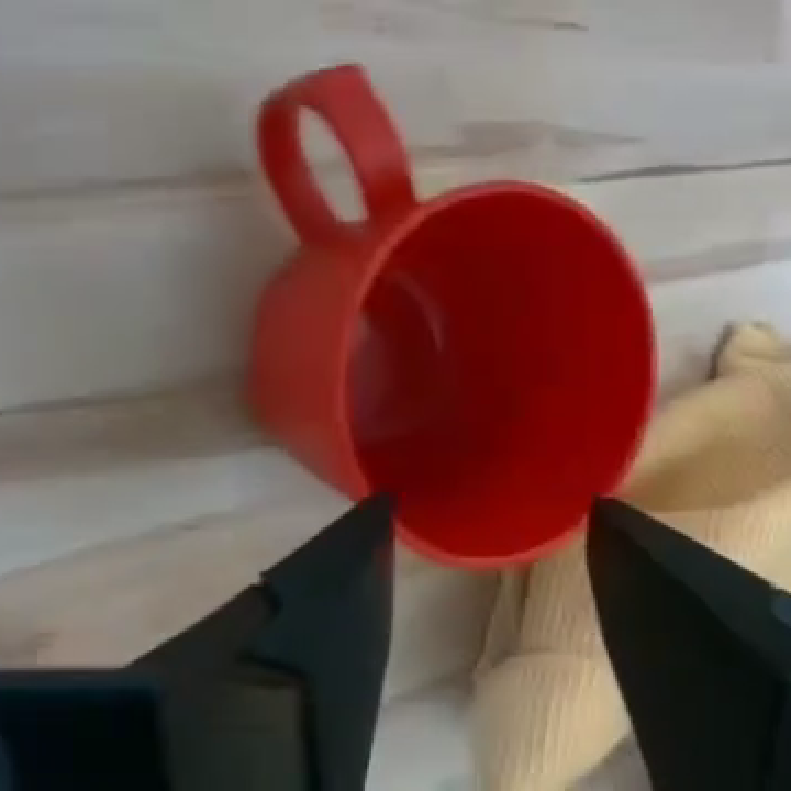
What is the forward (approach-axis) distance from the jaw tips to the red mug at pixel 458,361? It's 14.0 centimetres.
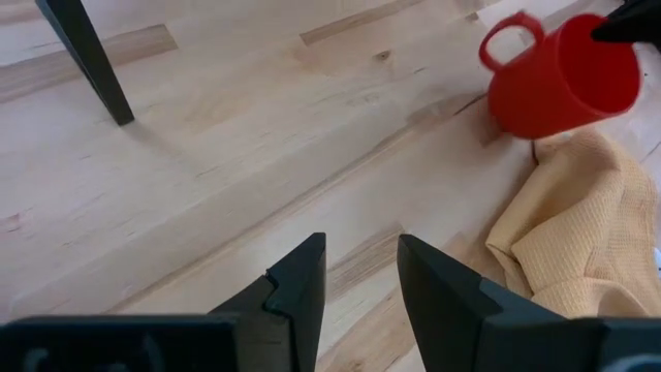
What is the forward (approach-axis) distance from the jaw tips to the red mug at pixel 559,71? It's 17.6 centimetres.
